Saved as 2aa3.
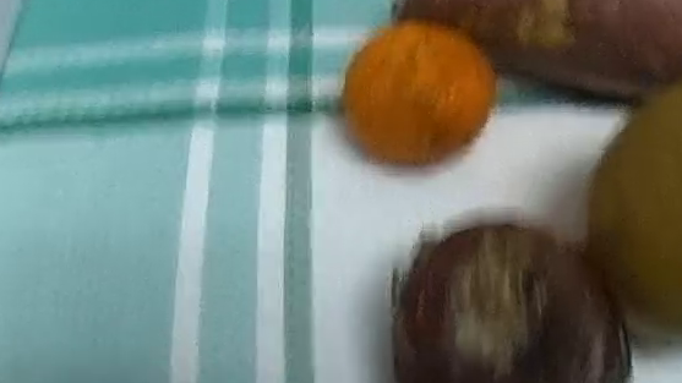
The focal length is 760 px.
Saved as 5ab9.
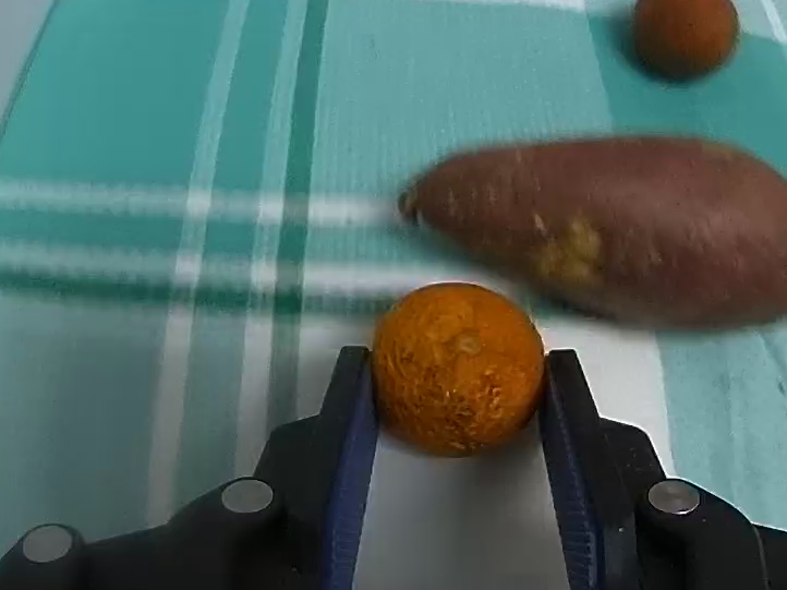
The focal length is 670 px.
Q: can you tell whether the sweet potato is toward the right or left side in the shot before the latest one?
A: right
